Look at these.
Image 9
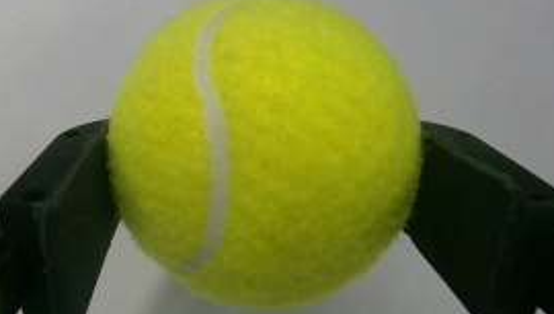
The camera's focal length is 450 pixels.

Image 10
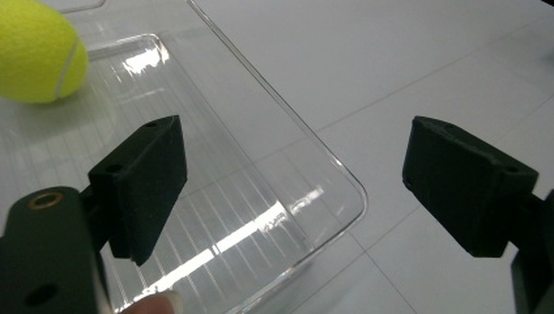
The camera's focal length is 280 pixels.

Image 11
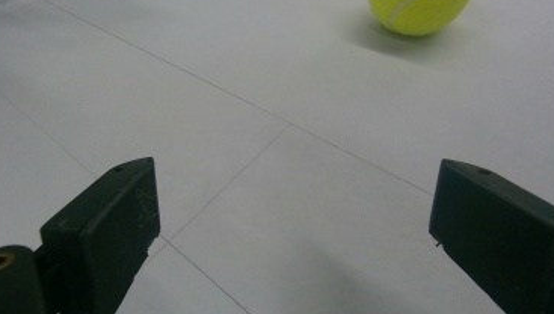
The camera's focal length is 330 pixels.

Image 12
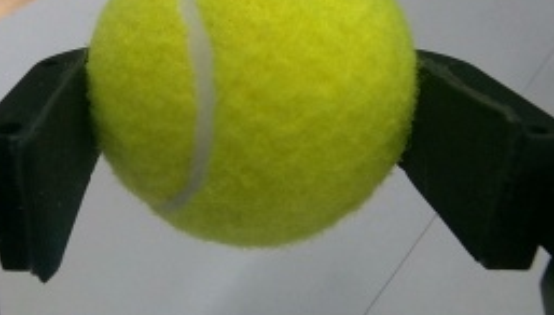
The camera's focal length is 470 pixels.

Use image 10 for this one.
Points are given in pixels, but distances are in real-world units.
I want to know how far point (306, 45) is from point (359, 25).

About 8.7 cm.

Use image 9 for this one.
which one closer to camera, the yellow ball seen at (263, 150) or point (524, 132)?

The yellow ball seen at (263, 150) is closer to the camera.

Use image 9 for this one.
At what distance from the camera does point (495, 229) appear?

Point (495, 229) sits about 8.3 cm away.

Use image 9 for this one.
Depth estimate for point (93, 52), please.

About 19.8 cm.

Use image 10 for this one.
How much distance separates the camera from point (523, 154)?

The depth is 24.9 cm.

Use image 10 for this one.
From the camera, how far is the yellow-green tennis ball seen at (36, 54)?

Roughly 16.3 cm from the viewpoint.

